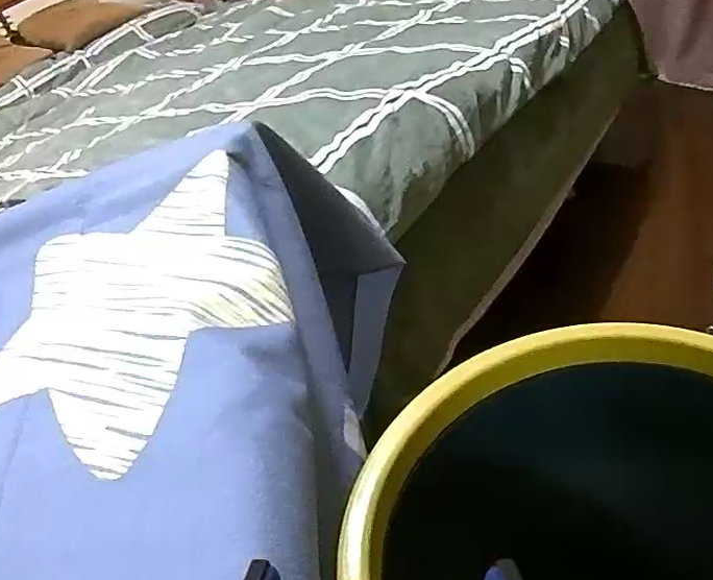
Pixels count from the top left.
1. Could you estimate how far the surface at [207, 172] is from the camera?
Estimated at 0.385m.
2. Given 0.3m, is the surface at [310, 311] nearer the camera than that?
no
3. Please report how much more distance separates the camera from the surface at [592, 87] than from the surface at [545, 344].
By about 1.198m.
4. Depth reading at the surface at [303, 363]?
0.282m or so.
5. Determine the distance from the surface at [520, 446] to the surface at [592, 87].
roughly 1.424m
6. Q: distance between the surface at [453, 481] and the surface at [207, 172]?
That's roughly 0.234m.
